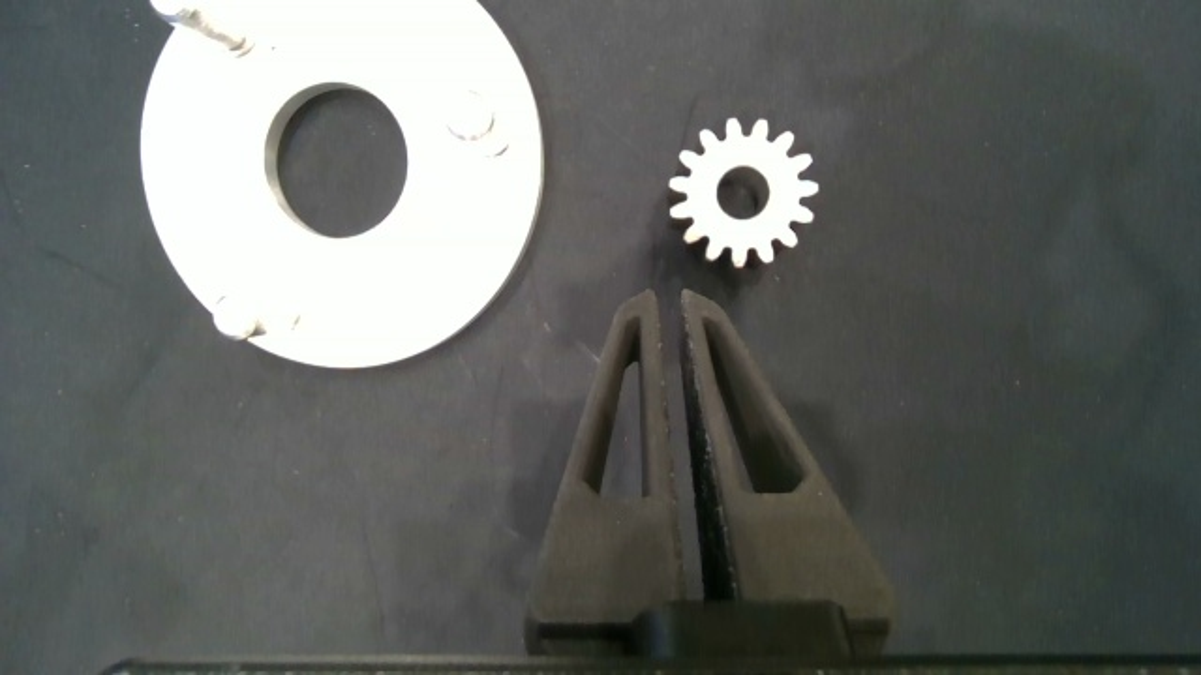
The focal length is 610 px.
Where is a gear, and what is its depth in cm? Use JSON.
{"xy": [744, 160], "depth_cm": 17.5}
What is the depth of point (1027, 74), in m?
0.185
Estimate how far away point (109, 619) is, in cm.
23.7
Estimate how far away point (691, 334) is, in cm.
10.8
